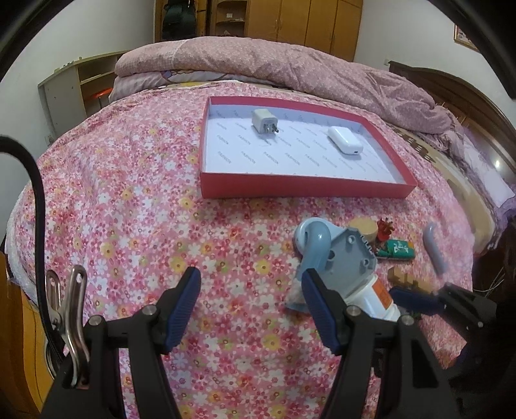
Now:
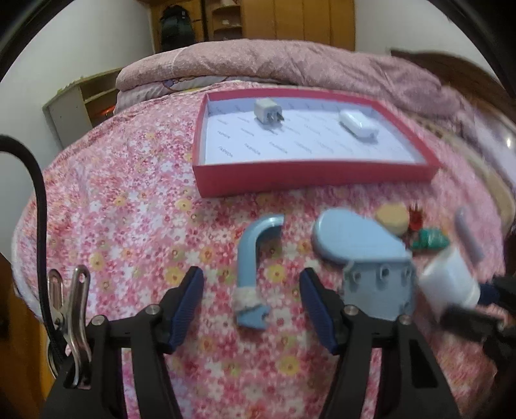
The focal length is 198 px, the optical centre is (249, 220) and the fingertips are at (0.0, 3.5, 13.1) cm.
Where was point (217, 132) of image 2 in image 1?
[217, 136]
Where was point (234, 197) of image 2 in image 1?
[230, 200]
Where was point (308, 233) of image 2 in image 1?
[291, 236]
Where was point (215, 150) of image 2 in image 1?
[215, 155]
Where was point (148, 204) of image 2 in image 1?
[153, 199]
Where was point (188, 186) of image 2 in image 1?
[189, 186]
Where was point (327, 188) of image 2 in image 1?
[310, 198]
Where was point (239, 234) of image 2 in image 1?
[234, 232]
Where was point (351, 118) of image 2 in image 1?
[339, 135]
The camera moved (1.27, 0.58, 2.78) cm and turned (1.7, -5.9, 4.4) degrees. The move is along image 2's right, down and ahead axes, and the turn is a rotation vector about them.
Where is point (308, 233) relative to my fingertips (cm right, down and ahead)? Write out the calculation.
Match in image 1: (291, 236)
Lens distortion: small
Without the rotation = (291, 236) rotated by (-1.7, 5.9, -4.4) degrees = (314, 238)
Shift in x = 314 - 308 = 6 px, too small to triangulate
Estimated depth ~ 13.7 cm
Right of the camera = (x - centre x) * depth / focal length = (308 - 249) * 13.7 / 198 = 4.1 cm
Down from the camera = (y - centre y) * depth / focal length = (233 - 220) * 13.7 / 198 = 0.9 cm
From the fingertips = (right, down, depth) - fingertips = (4.1, 0.9, 13.7) - (0.0, 3.5, 13.1) = (4.1, -2.6, 0.6) cm
Would the fingertips close on that exact spot? no
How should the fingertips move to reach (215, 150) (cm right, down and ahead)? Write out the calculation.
Match in image 1: (215, 155)
Lens distortion: small
Without the rotation = (215, 155) rotated by (-1.7, 5.9, -4.4) degrees = (231, 164)
Shift in x = 231 - 215 = 16 px
Pixels from centre = 231 - 249 = -18 px
Depth = (focal length * move right - pixels from centre * move ahead) / shift = (198 * 1.27 - (-18) * 2.78) / 16 = (251.46 - (-50.04)) / 16 = 301.5 / 16 = 18.8 cm
Right of the camera ~ -3.4 cm
Down from the camera ~ -7.0 cm
From the fingertips = (right, down, depth) - fingertips = (-3.4, -7.0, 18.8) - (0.0, 3.5, 13.1) = (-3.4, -10.5, 5.7) cm
Would the fingertips close on that exact spot? no
